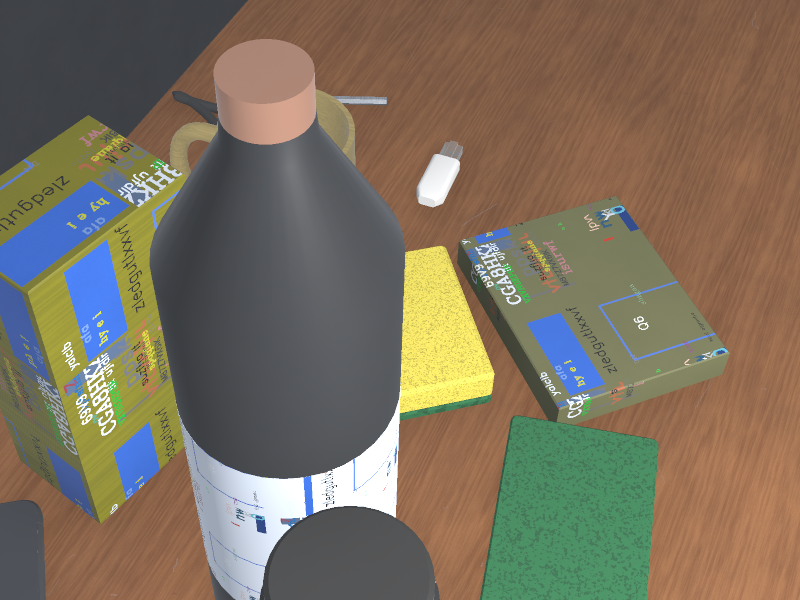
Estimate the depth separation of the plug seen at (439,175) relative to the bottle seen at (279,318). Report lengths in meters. 0.374 m
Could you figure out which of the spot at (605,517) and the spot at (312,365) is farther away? the spot at (605,517)
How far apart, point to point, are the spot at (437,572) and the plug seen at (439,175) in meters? 0.266 m
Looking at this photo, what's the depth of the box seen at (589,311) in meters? 0.693 m
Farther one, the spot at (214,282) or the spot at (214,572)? the spot at (214,572)
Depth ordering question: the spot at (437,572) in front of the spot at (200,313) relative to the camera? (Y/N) N
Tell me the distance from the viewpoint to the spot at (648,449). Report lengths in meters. 0.621 m
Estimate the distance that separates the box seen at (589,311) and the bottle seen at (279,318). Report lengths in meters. 0.327 m
